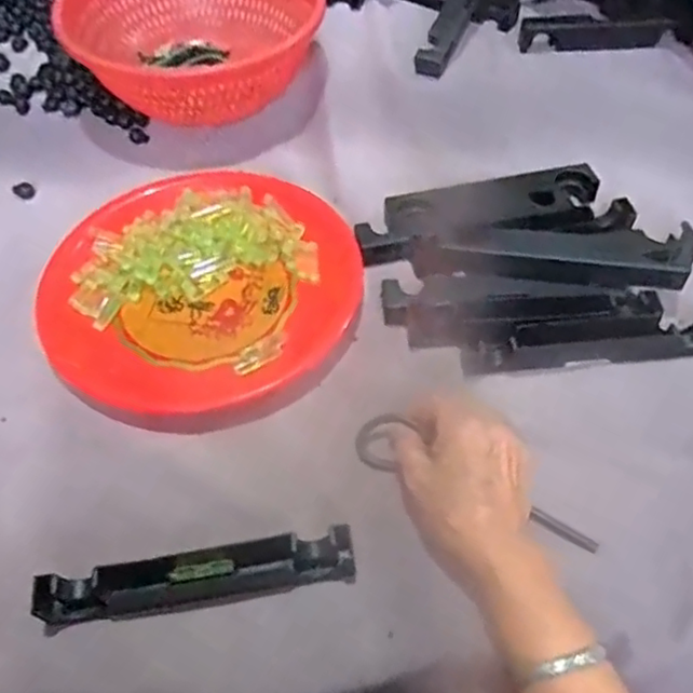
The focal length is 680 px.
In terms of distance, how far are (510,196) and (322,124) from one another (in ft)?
0.73

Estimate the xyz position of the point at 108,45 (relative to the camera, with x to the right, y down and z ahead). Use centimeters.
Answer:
(-26.3, -33.0, 80.2)

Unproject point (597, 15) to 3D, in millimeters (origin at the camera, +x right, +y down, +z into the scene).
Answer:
(305, -396, 855)

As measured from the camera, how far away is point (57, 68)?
81.2 cm

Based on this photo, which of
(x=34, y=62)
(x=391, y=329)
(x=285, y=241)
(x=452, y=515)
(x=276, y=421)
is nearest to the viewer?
(x=452, y=515)

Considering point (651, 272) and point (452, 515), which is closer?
point (452, 515)

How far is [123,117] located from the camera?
0.75m

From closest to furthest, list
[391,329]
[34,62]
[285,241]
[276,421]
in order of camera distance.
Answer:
[276,421]
[391,329]
[285,241]
[34,62]

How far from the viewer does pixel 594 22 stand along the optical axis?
2.801ft

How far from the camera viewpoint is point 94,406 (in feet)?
1.68

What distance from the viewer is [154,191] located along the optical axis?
64.8 centimetres

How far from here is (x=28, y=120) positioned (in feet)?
2.57

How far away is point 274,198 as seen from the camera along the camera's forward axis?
645 mm

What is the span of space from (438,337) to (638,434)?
0.17 meters

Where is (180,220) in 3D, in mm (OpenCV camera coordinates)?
(-147, -110, 630)

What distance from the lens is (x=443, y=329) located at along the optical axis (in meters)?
0.55

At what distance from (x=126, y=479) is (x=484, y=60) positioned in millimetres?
615

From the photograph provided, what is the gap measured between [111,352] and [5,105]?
41.1 cm

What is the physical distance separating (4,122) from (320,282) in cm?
43.7

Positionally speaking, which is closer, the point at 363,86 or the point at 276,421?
the point at 276,421

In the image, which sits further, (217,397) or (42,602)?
(217,397)

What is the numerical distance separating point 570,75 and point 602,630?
2.002ft

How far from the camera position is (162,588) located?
16.75 inches
